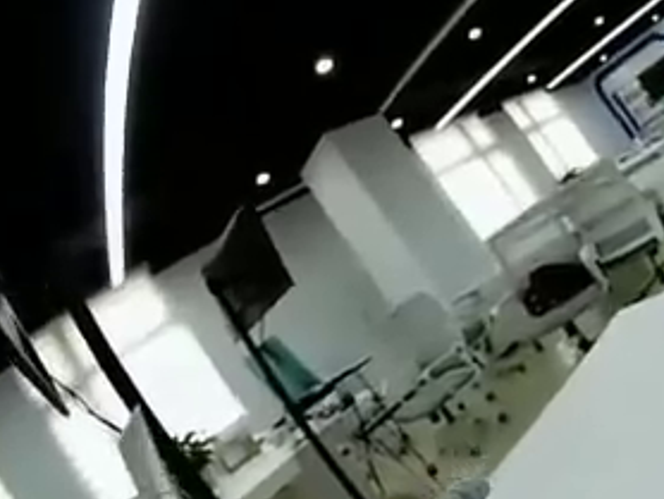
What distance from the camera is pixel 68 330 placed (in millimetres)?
4240

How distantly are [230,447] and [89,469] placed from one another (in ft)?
6.678

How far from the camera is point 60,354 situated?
13.570 ft

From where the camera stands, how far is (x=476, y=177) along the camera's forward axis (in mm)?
5041

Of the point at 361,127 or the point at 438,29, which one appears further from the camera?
the point at 361,127

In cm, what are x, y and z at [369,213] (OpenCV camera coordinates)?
(32.3, -31.7, 445.9)

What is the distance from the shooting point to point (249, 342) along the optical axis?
182.5cm

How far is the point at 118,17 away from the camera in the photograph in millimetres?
1889

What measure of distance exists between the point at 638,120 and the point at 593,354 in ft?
17.019

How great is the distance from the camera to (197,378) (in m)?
4.447

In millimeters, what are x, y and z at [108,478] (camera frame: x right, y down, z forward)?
(-2042, 1909, 3812)

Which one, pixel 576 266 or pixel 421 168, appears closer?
pixel 576 266

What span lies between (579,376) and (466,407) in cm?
265.6

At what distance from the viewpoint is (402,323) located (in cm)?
353.6

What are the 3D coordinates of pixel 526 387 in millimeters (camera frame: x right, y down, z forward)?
(1301, 927, 3141)

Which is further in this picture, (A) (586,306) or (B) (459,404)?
(B) (459,404)

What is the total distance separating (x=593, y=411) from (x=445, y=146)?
477.4 cm

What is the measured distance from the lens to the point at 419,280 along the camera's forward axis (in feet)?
13.868

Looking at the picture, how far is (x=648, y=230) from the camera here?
2280 mm

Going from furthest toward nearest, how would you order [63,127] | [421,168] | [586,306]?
1. [421,168]
2. [63,127]
3. [586,306]

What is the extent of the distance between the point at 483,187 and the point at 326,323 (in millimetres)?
2109

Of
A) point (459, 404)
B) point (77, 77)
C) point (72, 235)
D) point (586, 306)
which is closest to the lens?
point (586, 306)

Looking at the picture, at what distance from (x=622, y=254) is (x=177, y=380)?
3.764 metres
